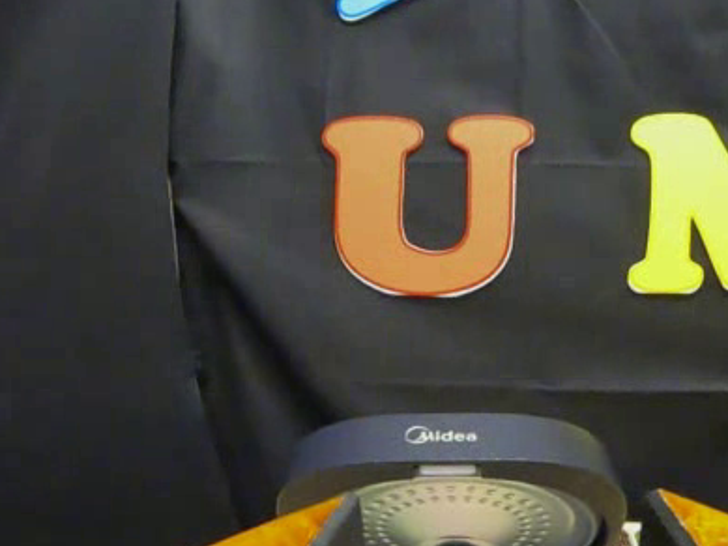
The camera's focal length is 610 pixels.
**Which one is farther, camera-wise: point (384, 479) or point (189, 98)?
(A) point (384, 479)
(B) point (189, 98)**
B

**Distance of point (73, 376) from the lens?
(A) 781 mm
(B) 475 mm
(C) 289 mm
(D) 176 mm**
A

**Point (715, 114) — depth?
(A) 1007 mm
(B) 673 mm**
B

